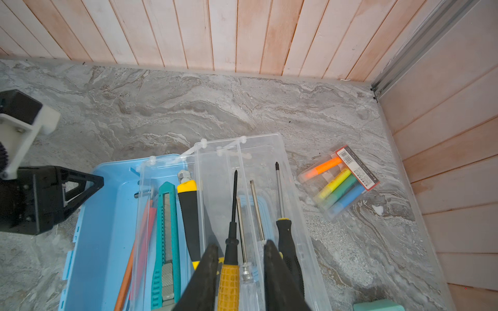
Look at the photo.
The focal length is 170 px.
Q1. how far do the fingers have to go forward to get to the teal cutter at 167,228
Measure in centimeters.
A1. Something like 11.0 cm.

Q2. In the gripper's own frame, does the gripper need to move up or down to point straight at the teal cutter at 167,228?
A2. Shift down.

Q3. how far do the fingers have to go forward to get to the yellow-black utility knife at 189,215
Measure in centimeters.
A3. Something like 11.8 cm.

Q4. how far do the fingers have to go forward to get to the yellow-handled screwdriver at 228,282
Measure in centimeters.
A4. Something like 4.2 cm.

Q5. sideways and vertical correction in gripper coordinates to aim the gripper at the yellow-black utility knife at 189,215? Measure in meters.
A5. Shift 0.064 m left and 0.094 m down.

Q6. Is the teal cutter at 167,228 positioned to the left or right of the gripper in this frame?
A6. Left for the teal cutter at 167,228.

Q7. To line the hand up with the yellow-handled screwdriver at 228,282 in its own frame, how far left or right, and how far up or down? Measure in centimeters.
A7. It's 0.7 cm left and 10.5 cm down.

